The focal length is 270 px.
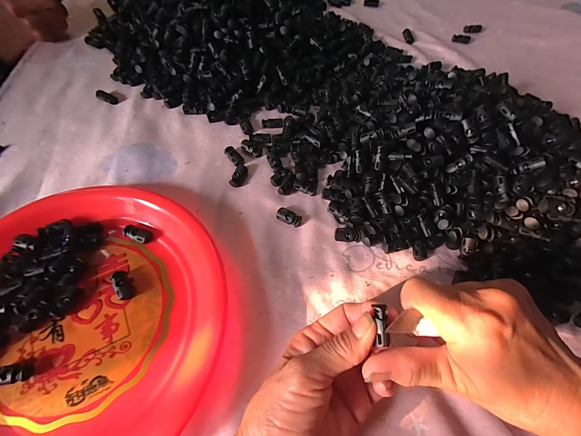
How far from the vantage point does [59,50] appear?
40.0 centimetres

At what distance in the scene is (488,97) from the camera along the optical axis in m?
0.306

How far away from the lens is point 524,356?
155 millimetres

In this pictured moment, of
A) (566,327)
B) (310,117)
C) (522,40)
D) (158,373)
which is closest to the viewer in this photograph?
(158,373)

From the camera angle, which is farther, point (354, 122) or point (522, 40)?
point (522, 40)

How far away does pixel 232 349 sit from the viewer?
234mm

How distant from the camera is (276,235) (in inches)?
11.37

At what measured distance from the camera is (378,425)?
0.220 meters

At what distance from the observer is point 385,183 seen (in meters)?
0.291

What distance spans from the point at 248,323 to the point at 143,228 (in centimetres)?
14.8

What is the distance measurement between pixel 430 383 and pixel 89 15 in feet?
2.226

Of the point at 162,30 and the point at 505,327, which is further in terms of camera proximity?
the point at 162,30

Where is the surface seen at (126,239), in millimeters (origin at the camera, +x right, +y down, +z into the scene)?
(-169, 22, 276)

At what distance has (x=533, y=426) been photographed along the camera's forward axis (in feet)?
0.513

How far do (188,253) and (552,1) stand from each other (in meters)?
0.790

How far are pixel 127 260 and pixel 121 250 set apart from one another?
0.047ft

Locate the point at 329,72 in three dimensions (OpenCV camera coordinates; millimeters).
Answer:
(58, -214, 394)

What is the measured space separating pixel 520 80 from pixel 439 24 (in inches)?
6.69

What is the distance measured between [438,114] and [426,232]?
0.441 ft

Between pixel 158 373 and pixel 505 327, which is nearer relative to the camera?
pixel 505 327

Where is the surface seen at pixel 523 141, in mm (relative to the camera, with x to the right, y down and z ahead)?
(240, -78, 276)

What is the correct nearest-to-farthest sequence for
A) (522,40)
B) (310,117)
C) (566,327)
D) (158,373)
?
(158,373) < (566,327) < (310,117) < (522,40)

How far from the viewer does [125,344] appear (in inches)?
9.10
